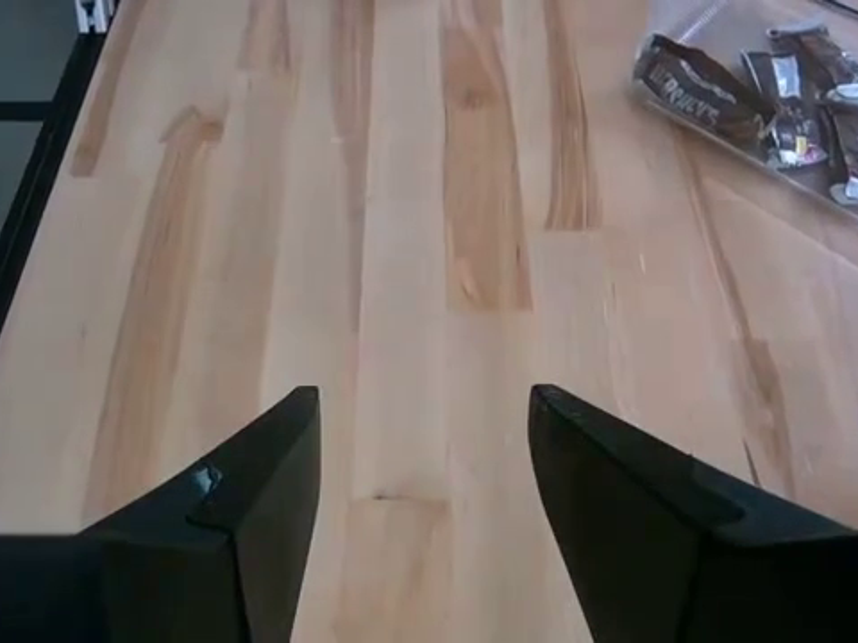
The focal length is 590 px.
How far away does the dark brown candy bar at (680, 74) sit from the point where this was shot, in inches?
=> Approx. 12.8 in.
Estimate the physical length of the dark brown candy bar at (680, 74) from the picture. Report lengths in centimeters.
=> Approx. 8.0 cm.
